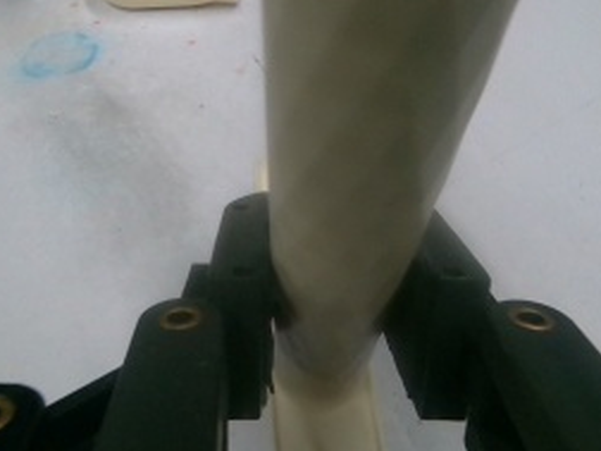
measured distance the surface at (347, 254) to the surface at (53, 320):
19 cm
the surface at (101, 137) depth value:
29 cm
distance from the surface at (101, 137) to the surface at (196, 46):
9 cm
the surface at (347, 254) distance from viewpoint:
8 cm
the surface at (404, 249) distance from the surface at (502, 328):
2 cm
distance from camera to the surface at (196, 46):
33 cm
